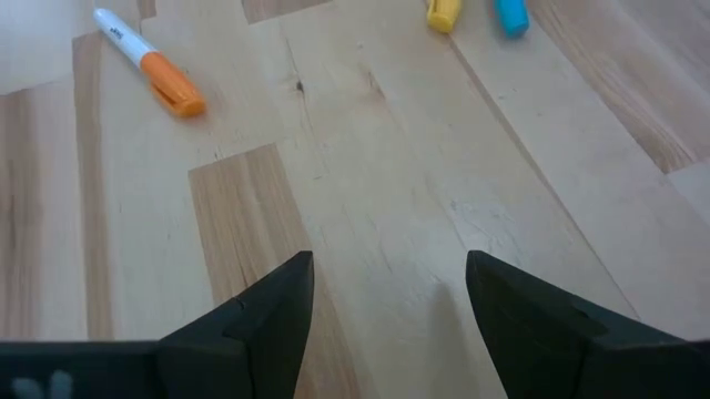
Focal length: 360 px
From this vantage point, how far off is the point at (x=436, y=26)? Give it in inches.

Roughly 6.8 inches from the viewpoint.

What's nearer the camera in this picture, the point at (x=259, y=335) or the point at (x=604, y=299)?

That's the point at (x=259, y=335).

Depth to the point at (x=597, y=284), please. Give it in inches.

Depth: 4.9 inches.

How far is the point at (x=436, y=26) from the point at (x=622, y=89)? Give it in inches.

About 3.5 inches, straight-line.

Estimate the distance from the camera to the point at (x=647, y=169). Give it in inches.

Around 5.6 inches.

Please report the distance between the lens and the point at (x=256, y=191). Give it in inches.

Its depth is about 5.7 inches.

